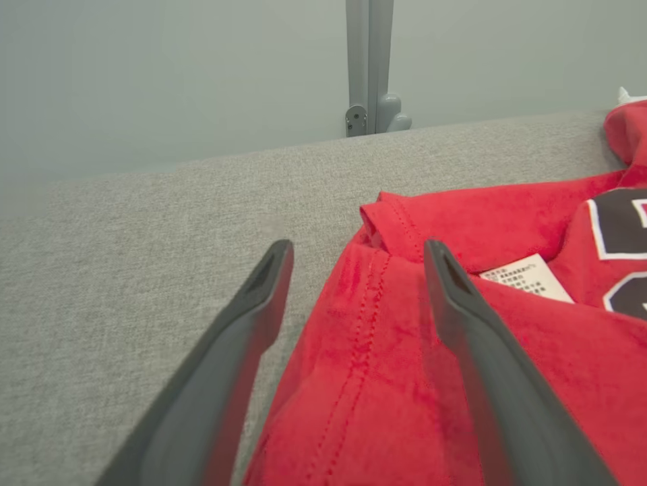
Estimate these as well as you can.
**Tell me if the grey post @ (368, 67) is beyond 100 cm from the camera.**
No.

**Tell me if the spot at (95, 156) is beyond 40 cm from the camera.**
Yes.

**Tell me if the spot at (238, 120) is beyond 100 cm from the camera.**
No.

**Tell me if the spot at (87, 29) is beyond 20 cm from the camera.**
Yes.

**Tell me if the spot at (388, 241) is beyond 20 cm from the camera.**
No.

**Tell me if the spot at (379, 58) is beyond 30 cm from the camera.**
Yes.

